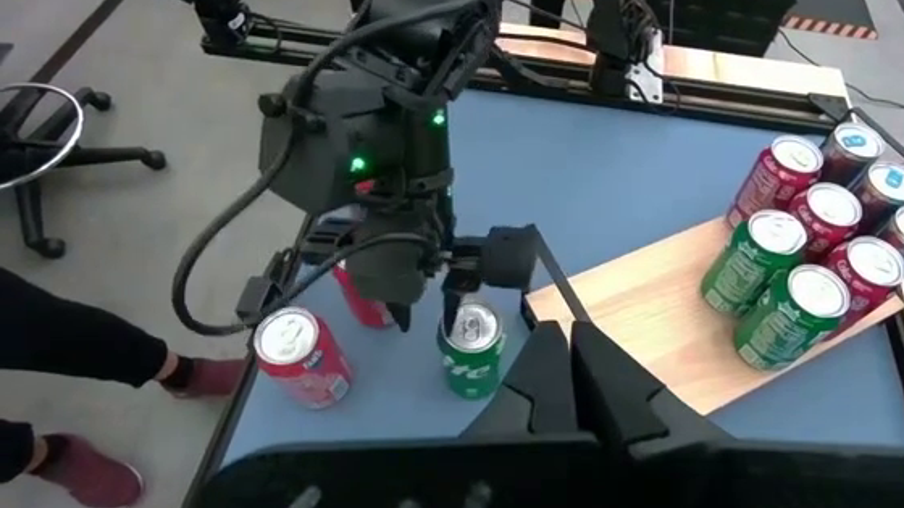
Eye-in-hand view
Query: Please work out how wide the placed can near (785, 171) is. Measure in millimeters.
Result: Something like 53 millimeters.
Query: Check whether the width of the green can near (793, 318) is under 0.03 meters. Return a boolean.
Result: false
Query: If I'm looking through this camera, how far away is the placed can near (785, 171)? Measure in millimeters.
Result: The depth is 548 millimeters.
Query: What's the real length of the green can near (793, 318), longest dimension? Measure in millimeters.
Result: I'd put the green can near (793, 318) at 122 millimeters.
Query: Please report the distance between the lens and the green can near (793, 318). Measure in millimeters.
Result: 457 millimeters.
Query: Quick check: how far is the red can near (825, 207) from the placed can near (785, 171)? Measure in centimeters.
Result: 5.7 centimeters or so.
